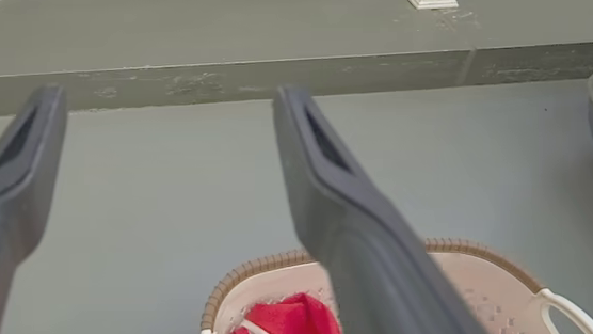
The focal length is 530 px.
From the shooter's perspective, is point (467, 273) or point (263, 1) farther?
point (263, 1)

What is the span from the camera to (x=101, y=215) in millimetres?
622

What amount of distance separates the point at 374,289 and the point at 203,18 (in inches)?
31.77

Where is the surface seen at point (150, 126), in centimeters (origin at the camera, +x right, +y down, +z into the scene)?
(-20.6, -5.5, 73.5)

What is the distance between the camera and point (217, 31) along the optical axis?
80.5 centimetres

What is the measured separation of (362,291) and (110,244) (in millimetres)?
568

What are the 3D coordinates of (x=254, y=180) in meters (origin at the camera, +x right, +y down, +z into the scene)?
(-0.055, 0.018, 0.702)

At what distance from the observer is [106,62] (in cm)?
71.1

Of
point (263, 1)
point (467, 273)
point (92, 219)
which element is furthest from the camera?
point (263, 1)

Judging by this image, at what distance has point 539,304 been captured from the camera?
497mm

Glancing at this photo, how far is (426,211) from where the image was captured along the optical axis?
2.338 feet

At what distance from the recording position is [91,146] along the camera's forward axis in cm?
69.1

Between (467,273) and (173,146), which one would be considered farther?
(173,146)

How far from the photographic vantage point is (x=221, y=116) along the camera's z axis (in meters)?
0.774

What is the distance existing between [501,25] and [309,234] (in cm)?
91.3

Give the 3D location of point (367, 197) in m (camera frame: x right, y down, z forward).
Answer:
(0.010, 0.004, 0.089)

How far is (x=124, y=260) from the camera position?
1.928 feet

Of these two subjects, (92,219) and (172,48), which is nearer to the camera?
(92,219)

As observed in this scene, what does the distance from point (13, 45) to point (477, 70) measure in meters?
0.723

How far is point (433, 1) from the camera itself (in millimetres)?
932

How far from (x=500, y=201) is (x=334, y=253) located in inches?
27.40

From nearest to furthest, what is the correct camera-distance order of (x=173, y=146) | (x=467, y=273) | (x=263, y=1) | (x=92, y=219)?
(x=467, y=273) < (x=92, y=219) < (x=173, y=146) < (x=263, y=1)

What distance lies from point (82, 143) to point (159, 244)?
19.9 centimetres
